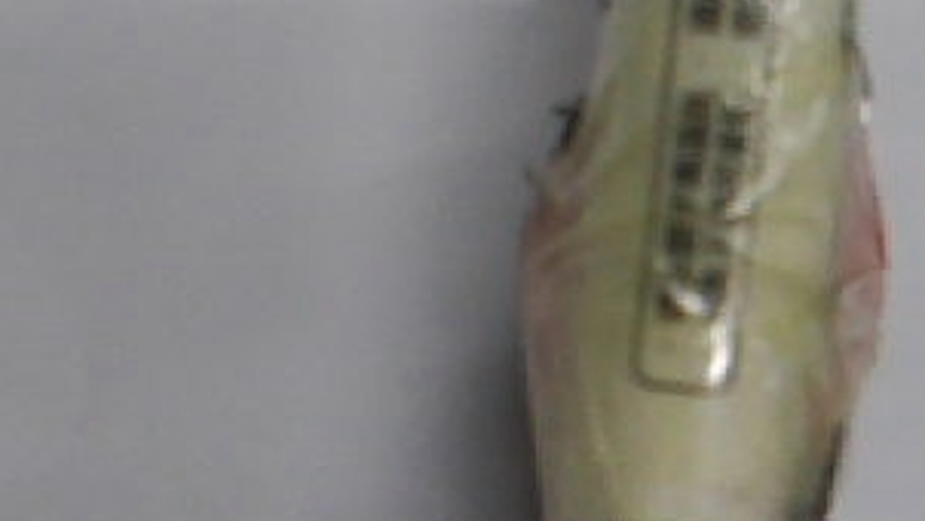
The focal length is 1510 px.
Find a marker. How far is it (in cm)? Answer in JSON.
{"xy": [699, 219], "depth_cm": 8.7}
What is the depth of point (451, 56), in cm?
12.3
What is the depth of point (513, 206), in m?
0.126
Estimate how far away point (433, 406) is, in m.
0.127
